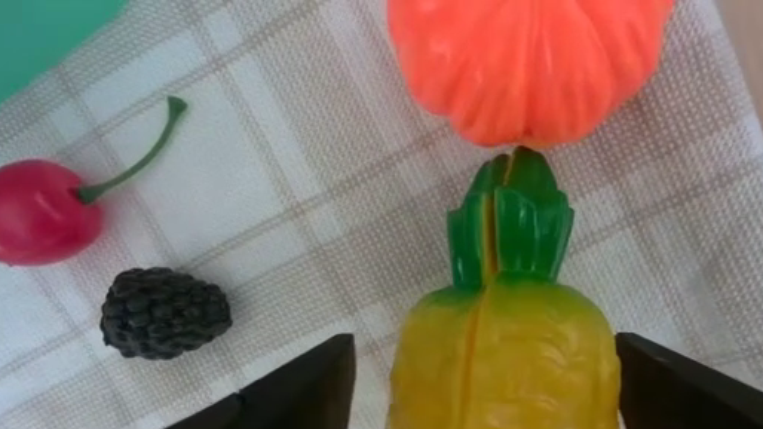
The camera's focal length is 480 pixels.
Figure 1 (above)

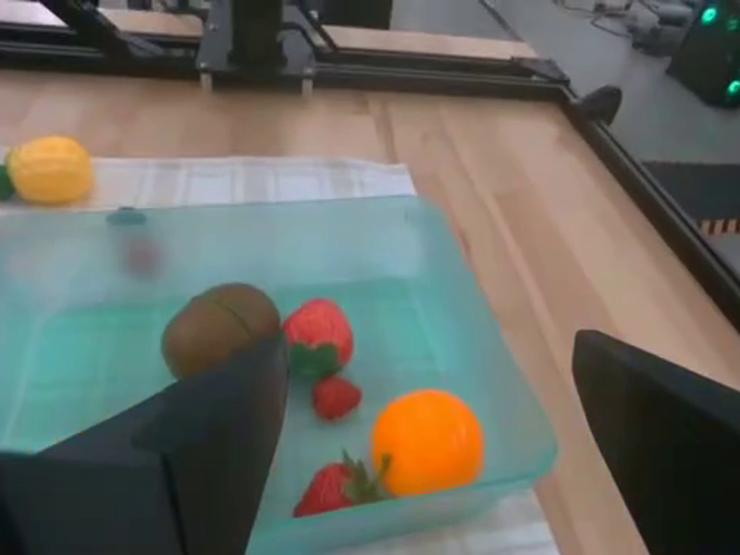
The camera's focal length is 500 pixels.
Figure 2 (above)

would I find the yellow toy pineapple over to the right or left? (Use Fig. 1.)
right
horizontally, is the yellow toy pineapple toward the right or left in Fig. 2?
left
